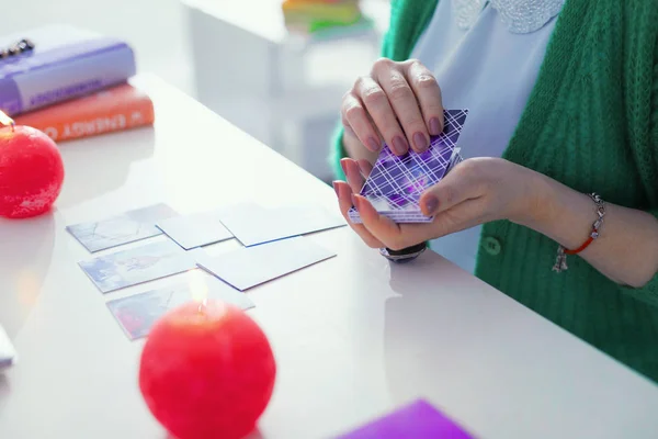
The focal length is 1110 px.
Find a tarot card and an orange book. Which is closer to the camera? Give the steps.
Tarot card: at (166, 301), depth ≈ 82.5 cm
Orange book: at (92, 114), depth ≈ 110.3 cm
Depths: 82.5 < 110.3
Answer: tarot card
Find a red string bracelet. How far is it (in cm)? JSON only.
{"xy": [589, 240], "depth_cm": 92.0}
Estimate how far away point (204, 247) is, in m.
0.900
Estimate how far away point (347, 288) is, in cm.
84.3
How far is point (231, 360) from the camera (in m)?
0.672
